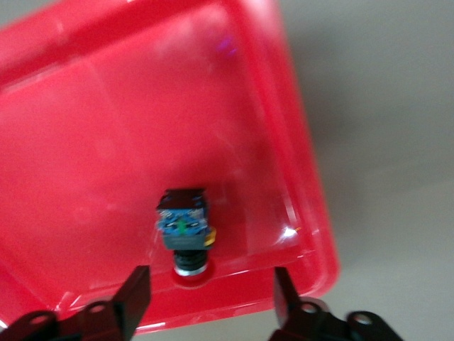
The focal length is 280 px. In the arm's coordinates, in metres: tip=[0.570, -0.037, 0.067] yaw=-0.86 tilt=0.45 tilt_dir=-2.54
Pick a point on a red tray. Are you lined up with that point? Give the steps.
Red tray: at (133, 99)
Spot straight below the gripper: (220, 202)
Gap right in the picture ≈ -0.058 m
Gap up in the picture ≈ 0.086 m
Picture right, in the arm's axes = (cos(yaw), sin(yaw)) = (cos(-0.86), sin(-0.86)) = (0.652, -0.758)
Picture up, in the arm's axes = (-sin(yaw), cos(yaw)) = (0.758, 0.652)
Move = gap right · picture right + gap up · picture up = -0.058 · (0.652, -0.758) + 0.086 · (0.758, 0.652) = (0.027, 0.100) m
Goal = tip + move = (0.570, -0.037) + (0.027, 0.100) = (0.597, 0.063) m
Length of the move = √(0.027² + 0.100²) = 0.104 m
Lined up (within 0.02 m)? 0.104 ≥ 0.02, so no
